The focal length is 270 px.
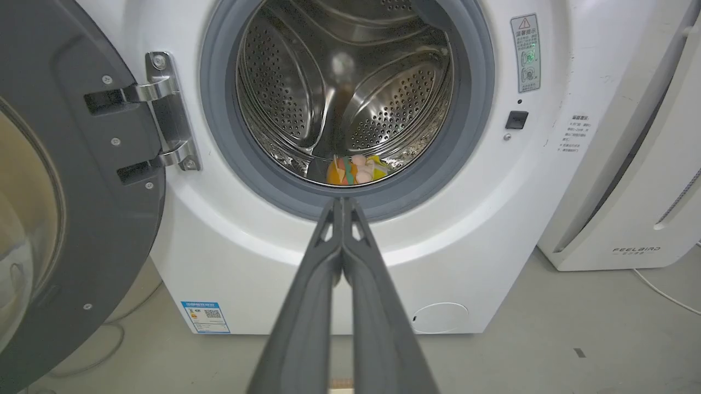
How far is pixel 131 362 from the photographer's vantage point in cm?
51.9

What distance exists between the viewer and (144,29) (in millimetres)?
265

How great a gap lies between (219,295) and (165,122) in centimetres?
30.9

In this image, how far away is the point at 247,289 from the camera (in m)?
0.463

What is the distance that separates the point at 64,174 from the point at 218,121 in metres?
0.151

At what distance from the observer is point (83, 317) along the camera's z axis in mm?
293

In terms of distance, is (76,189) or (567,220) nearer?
(76,189)

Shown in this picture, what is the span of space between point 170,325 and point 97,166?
495 mm

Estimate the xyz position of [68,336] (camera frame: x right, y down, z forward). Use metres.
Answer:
(-0.316, 0.166, 0.288)

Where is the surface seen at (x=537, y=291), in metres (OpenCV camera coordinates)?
(0.498, 0.266, 0.685)

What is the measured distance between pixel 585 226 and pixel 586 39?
0.578m

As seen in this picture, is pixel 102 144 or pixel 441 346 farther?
pixel 441 346

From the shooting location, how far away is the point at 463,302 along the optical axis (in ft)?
1.627

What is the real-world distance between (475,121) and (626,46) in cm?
16.6

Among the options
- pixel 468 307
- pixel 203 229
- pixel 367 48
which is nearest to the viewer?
pixel 203 229

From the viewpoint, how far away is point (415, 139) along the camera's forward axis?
0.705 metres

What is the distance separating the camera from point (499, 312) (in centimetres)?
63.5

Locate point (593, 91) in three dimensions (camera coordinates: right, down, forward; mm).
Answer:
(276, -111, 286)

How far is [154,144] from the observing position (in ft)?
0.947

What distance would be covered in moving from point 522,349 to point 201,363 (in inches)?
26.26

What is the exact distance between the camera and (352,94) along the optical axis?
687mm

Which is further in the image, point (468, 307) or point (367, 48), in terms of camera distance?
point (367, 48)

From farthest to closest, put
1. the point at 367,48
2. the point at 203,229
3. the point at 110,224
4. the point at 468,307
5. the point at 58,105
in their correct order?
the point at 367,48
the point at 468,307
the point at 203,229
the point at 110,224
the point at 58,105
